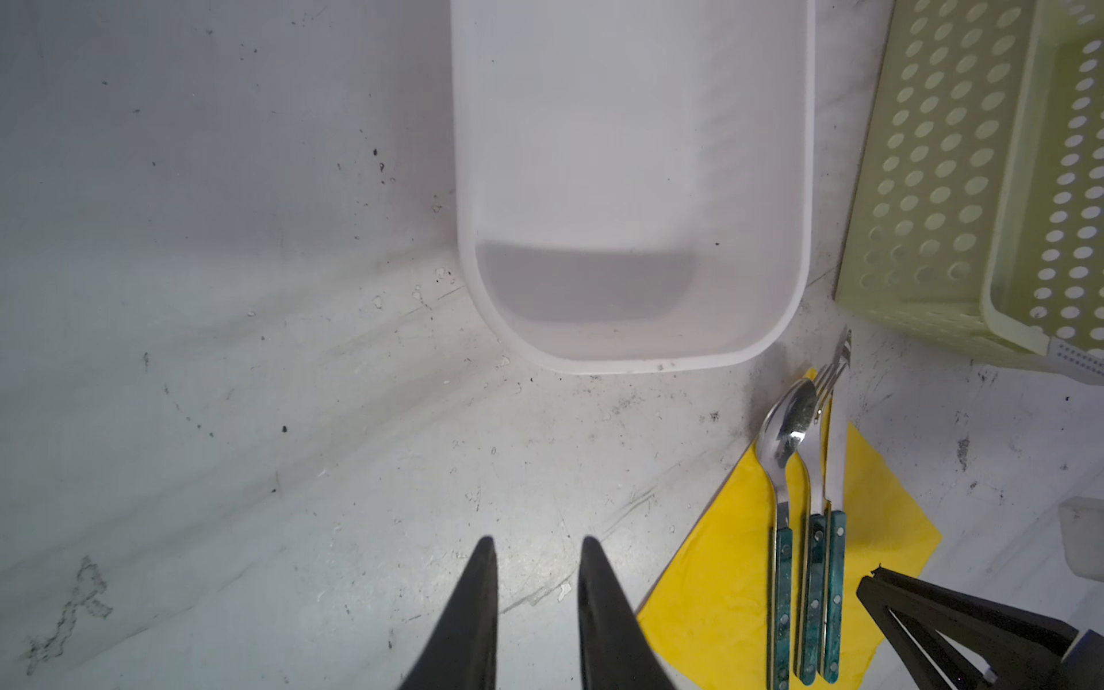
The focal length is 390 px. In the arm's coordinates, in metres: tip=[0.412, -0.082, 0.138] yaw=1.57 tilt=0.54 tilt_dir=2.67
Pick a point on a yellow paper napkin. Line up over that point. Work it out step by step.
Yellow paper napkin: at (703, 614)
Where the gripper would land: (479, 444)
Offset right in the image ~ 0.147 m
Offset up in the image ~ -0.116 m
Image right, in the arm's axes = (cos(yaw), sin(yaw)) = (cos(1.57), sin(1.57)) = (0.001, 1.000)
Image up, in the arm's axes = (-sin(yaw), cos(yaw)) = (-1.000, 0.001)
Move = offset right * image right + offset up * image up = 0.147 * (0.001, 1.000) + (-0.116) * (-1.000, 0.001) = (0.116, 0.147) m
Target = tip + move = (0.412, -0.082) + (0.116, 0.147) = (0.528, 0.065) m
Length of the move = sqrt(0.116**2 + 0.147**2) = 0.187 m
Lined up before the move (within 0.02 m)? 0.187 >= 0.02, so no
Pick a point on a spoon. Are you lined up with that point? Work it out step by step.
Spoon: at (788, 420)
Where the gripper would land: (479, 444)
Offset right in the image ~ 0.190 m
Offset up in the image ~ 0.004 m
Image right, in the arm's axes = (cos(yaw), sin(yaw)) = (cos(1.57), sin(1.57)) = (0.001, 1.000)
Image up, in the arm's axes = (-sin(yaw), cos(yaw)) = (-1.000, 0.001)
Move = offset right * image right + offset up * image up = 0.190 * (0.001, 1.000) + 0.004 * (-1.000, 0.001) = (-0.004, 0.190) m
Target = tip + move = (0.412, -0.082) + (-0.004, 0.190) = (0.408, 0.108) m
Length of the move = sqrt((-0.004)**2 + 0.190**2) = 0.190 m
Lined up (within 0.02 m)? 0.190 >= 0.02, so no
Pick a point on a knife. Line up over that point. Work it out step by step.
Knife: at (837, 415)
Where the gripper would land: (479, 444)
Offset right in the image ~ 0.260 m
Offset up in the image ~ 0.000 m
Image right, in the arm's axes = (cos(yaw), sin(yaw)) = (cos(1.57), sin(1.57)) = (0.001, 1.000)
Image up, in the arm's axes = (-sin(yaw), cos(yaw)) = (-1.000, 0.001)
Move = offset right * image right + offset up * image up = 0.260 * (0.001, 1.000) + 0.000 * (-1.000, 0.001) = (0.000, 0.260) m
Target = tip + move = (0.412, -0.082) + (0.000, 0.260) = (0.412, 0.178) m
Length of the move = sqrt(0.000**2 + 0.260**2) = 0.260 m
Lined up before the move (within 0.02 m)? 0.260 >= 0.02, so no
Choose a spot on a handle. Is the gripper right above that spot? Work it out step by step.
Handle: at (837, 521)
Where the gripper would land: (479, 444)
Offset right in the image ~ 0.254 m
Offset up in the image ~ -0.070 m
Image right, in the arm's axes = (cos(yaw), sin(yaw)) = (cos(1.57), sin(1.57)) = (0.001, 1.000)
Image up, in the arm's axes = (-sin(yaw), cos(yaw)) = (-1.000, 0.001)
Move = offset right * image right + offset up * image up = 0.254 * (0.001, 1.000) + (-0.070) * (-1.000, 0.001) = (0.070, 0.254) m
Target = tip + move = (0.412, -0.082) + (0.070, 0.254) = (0.482, 0.172) m
Length of the move = sqrt(0.070**2 + 0.254**2) = 0.263 m
Lined up (within 0.02 m)? 0.263 >= 0.02, so no
